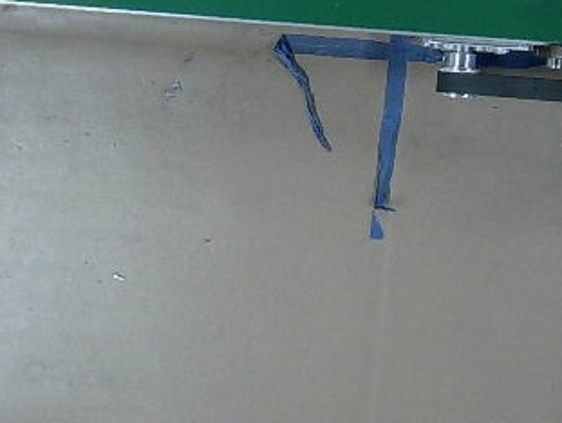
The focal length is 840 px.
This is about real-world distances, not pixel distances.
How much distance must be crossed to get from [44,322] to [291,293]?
140 millimetres

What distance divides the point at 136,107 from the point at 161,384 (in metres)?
0.157

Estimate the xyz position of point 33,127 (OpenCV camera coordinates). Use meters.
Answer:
(-0.134, -0.046, 0.453)

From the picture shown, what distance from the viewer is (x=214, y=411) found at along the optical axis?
1.586 ft

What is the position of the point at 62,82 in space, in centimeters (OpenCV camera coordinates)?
(-11.8, -6.9, 44.8)

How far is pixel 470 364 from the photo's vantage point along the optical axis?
0.477 metres

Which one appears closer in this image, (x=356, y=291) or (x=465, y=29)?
(x=465, y=29)

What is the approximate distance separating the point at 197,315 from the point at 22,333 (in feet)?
0.325

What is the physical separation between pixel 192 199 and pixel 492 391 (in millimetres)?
199

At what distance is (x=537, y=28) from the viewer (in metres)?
0.369

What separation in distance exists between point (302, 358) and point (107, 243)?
12.6 cm

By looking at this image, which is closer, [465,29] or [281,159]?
[465,29]

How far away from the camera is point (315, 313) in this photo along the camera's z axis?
472mm

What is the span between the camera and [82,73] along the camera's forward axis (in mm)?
447

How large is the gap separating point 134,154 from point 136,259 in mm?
58

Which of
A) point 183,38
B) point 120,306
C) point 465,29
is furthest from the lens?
point 120,306

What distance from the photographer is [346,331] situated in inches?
18.65

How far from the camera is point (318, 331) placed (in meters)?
0.474

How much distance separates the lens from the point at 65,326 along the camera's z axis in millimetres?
474

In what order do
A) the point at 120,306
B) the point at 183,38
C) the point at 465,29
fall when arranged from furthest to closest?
the point at 120,306
the point at 183,38
the point at 465,29

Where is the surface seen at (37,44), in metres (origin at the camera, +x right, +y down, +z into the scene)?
(-0.130, -0.089, 0.444)

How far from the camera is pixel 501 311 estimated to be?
47.1cm
